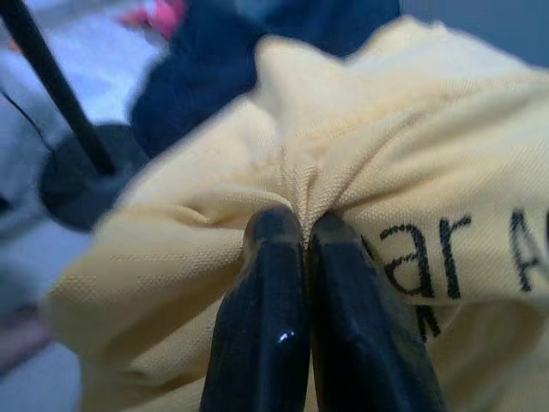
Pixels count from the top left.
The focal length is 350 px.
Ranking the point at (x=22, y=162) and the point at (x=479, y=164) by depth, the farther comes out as the point at (x=22, y=162).
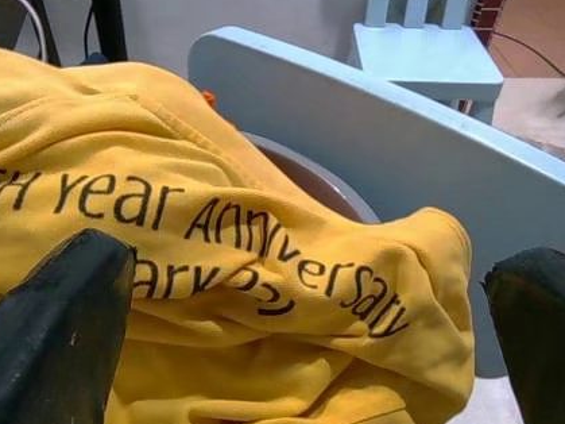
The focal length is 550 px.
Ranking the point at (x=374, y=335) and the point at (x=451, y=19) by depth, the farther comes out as the point at (x=451, y=19).
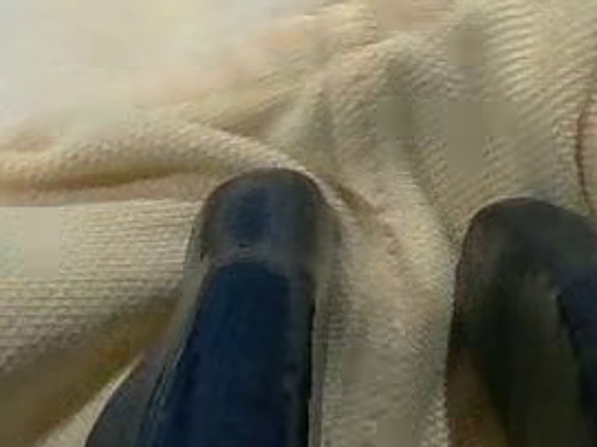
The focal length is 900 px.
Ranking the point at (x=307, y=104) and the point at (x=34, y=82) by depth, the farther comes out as the point at (x=34, y=82).
